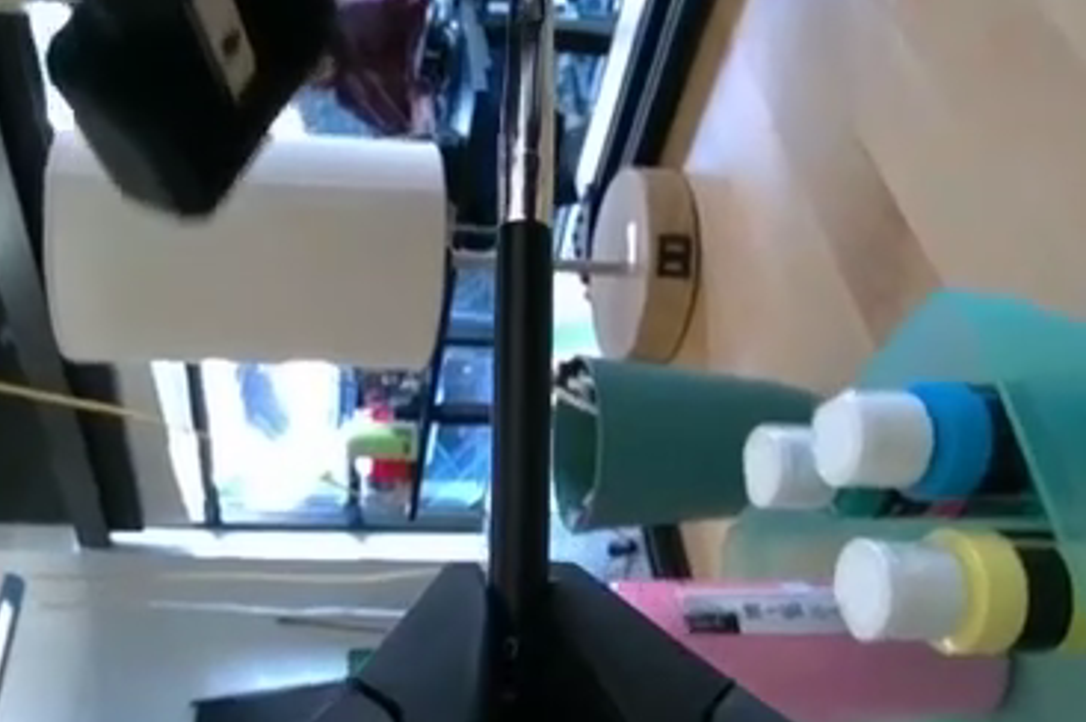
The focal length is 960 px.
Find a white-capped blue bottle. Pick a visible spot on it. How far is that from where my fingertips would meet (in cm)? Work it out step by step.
Where the fingertips would meet: pixel (503, 606), depth: about 11.0 cm
White-capped blue bottle: pixel (921, 439), depth: about 25.8 cm
Ahead = object depth - fingertip depth = 25.8 - 11.0 = 14.8 cm
Right of the fingertips: about 12.7 cm
Down from the fingertips: about -1.9 cm
Distance = sqrt(ahead^2 + right^2 + down^2) = sqrt(14.8^2 + 12.7^2 + (-1.9)^2) = 19.6 cm
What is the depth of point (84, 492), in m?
4.639
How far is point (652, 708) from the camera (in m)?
0.070
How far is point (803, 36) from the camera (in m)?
0.495
